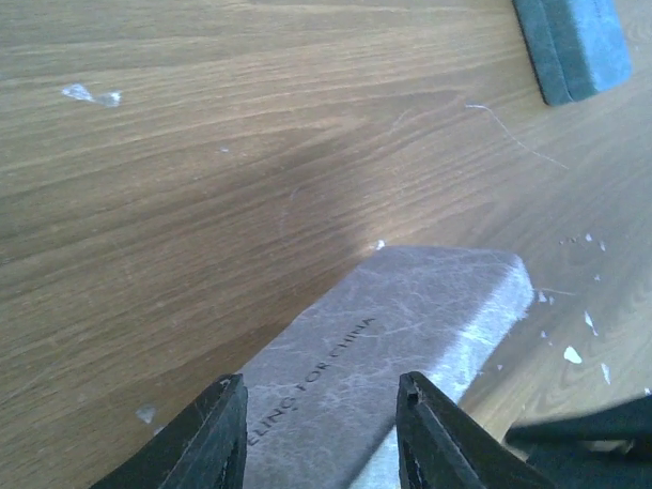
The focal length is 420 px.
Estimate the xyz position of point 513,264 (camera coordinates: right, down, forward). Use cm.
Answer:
(5.7, 0.6, 12.7)

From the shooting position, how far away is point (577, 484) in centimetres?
15.3

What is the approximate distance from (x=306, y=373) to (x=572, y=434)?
11.8 cm

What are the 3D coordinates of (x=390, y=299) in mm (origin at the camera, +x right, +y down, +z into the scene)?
(22, 18, 142)

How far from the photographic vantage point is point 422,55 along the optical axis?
9.45 inches

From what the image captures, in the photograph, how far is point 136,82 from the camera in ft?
0.505

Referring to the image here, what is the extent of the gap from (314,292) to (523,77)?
0.225 metres

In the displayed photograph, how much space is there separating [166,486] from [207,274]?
0.370 feet

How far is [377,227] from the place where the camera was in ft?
0.685

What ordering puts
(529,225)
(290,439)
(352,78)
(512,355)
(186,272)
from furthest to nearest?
1. (529,225)
2. (512,355)
3. (352,78)
4. (186,272)
5. (290,439)

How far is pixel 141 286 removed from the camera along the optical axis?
0.485 feet

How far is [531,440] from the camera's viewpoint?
17.4 centimetres

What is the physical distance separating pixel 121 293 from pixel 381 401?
0.317 feet

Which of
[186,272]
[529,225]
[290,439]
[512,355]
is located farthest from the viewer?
[529,225]

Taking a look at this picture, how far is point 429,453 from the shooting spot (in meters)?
0.072

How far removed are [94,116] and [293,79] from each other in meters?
0.086

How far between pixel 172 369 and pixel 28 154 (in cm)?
8.7

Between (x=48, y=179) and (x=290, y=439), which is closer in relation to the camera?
(x=290, y=439)

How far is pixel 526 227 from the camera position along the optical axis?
27.7 centimetres

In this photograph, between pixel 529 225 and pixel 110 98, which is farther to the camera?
pixel 529 225

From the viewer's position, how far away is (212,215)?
164 millimetres

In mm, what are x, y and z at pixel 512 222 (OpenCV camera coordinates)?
(119, -14, 269)

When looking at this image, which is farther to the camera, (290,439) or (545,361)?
(545,361)
